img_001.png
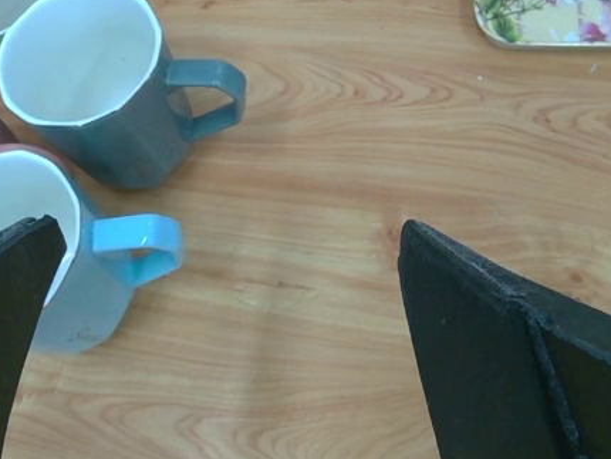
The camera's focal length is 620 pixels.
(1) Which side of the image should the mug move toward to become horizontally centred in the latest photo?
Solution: right
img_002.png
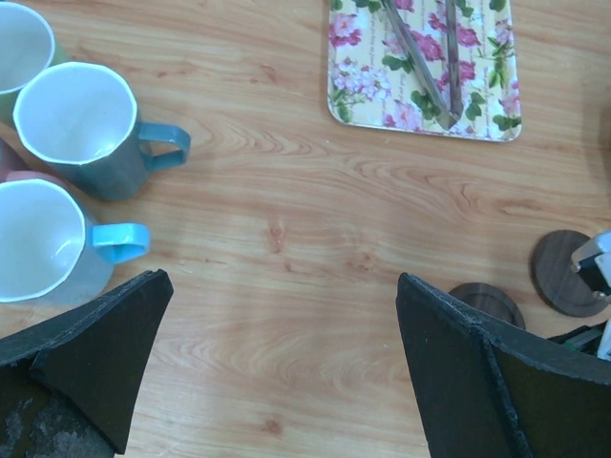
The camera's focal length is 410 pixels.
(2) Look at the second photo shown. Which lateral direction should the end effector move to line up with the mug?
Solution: left
